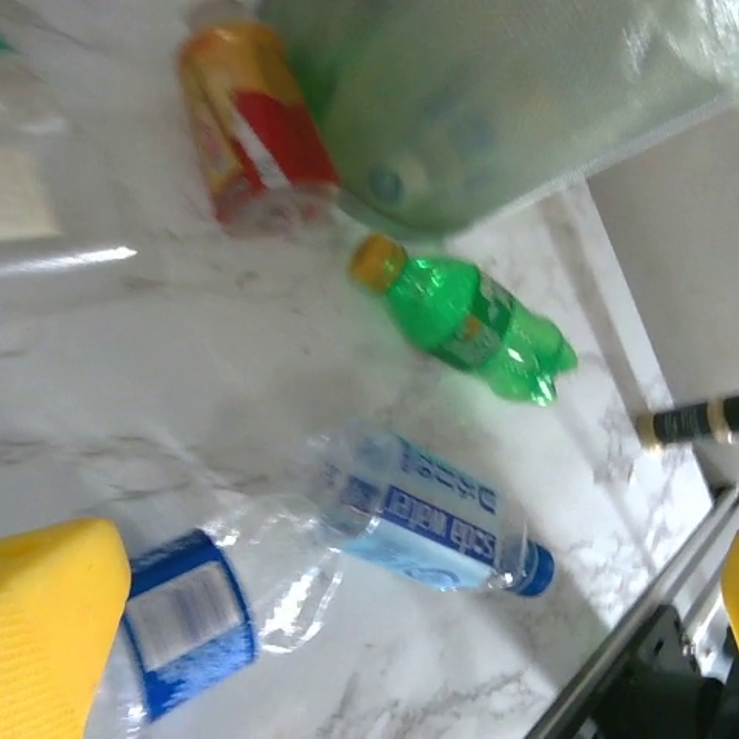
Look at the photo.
[INFO] fingers-to-bin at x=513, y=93 vertical offset, tool frame: Up: 0.046 metres
[INFO] Euclidean distance to the red-labelled bottle at x=251, y=131 from fingertips: 0.250 metres
[INFO] approach-axis distance from the fingertips to the green bottle at x=467, y=316: 0.252 metres
[INFO] the green bottle at x=467, y=316 lateral side vs the fingertips: Right
[INFO] the bin side relative to gripper (left/right): Right
